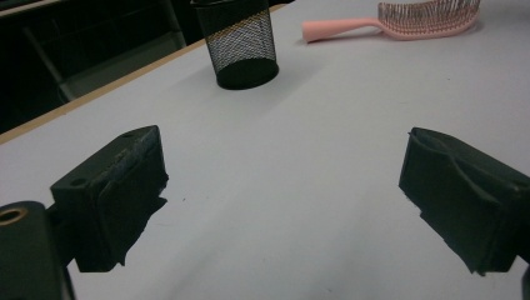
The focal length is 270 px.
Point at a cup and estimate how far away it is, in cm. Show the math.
Position in the image: (241, 43)
Edges: (207, 46), (273, 36)
Apparent span = √((273 − 207)² + (46 − 36)²) = 67 px
Physical span ≈ 7.8 cm
Depth = focal length × physical span / apparent span = 270 × 7.8 / 67 = 31.4 cm
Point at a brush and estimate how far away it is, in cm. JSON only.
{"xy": [405, 16], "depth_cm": 36.1}
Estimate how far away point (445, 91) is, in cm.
25.0
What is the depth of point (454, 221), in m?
0.073
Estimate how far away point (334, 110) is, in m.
0.258
